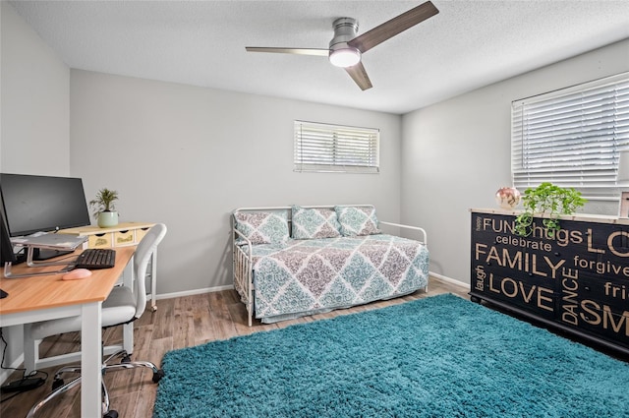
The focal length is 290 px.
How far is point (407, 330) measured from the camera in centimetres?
232

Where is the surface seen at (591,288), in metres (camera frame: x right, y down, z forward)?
(1.95, 0.56, 2.05)

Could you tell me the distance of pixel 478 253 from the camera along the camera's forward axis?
2865mm

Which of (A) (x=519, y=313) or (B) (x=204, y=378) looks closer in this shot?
(B) (x=204, y=378)

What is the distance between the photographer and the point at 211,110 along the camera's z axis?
3268 millimetres

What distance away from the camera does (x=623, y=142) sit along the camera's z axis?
2225 mm

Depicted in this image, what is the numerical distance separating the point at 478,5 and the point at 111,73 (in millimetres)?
3186

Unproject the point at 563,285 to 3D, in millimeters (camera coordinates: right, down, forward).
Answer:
(1885, 580, 2209)

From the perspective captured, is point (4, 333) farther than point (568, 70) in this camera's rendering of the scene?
No

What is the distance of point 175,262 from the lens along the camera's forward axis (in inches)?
124

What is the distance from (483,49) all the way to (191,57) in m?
2.43

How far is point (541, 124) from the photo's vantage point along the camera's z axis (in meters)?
2.75

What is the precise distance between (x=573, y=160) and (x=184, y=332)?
3.57 metres

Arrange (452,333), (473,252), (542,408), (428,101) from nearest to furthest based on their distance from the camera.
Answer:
(542,408), (452,333), (473,252), (428,101)

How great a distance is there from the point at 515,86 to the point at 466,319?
233 centimetres

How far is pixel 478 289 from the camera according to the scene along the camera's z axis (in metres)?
2.88

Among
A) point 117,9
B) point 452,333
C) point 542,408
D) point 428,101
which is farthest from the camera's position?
point 428,101

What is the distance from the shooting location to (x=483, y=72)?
2.83m

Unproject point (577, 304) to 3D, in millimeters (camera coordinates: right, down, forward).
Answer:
(1915, 695, 2127)

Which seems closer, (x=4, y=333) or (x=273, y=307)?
(x=4, y=333)

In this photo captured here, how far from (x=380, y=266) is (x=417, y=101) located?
2205 millimetres

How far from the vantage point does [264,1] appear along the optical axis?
177cm

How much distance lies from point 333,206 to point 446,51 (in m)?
2.13
